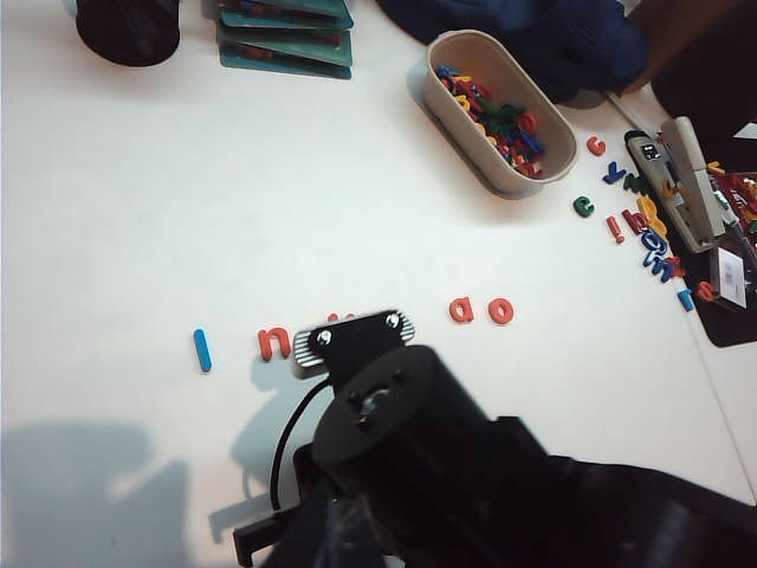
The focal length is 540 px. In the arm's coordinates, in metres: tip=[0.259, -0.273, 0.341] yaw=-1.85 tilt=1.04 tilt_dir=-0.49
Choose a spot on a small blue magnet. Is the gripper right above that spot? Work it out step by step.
Small blue magnet: pixel (201, 343)
Where the gripper would land: (212, 552)
Error right in the picture ~ -0.033 m
Error up in the picture ~ 0.136 m
Picture right, in the arm's axes = (cos(yaw), sin(yaw)) = (cos(-1.85), sin(-1.85)) = (-0.276, -0.961)
Picture up, in the arm's axes = (-sin(yaw), cos(yaw)) = (0.961, -0.276)
Move = error right * picture right + error up * picture up = -0.033 * (-0.276, -0.961) + 0.136 * (0.961, -0.276) = (0.140, -0.006) m
Goal = tip + move = (0.259, -0.273) + (0.140, -0.006) = (0.399, -0.279) m
Length of the move = sqrt(0.140**2 + (-0.006)**2) = 0.140 m
Lined up (within 0.02 m)? 0.140 >= 0.02, so no
